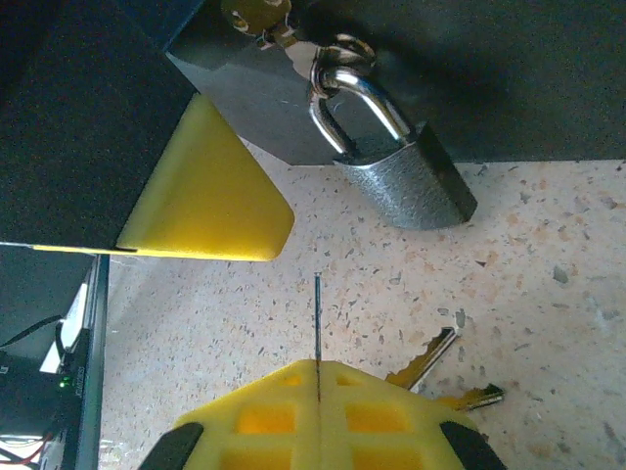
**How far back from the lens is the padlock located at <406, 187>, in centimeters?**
9.8 centimeters

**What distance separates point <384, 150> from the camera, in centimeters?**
9.6 centimeters

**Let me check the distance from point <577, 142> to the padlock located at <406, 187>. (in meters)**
0.040 meters

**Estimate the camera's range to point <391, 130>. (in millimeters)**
93 millimeters

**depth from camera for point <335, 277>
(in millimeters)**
151 millimeters

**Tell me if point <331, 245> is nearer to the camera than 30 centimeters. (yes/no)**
Yes

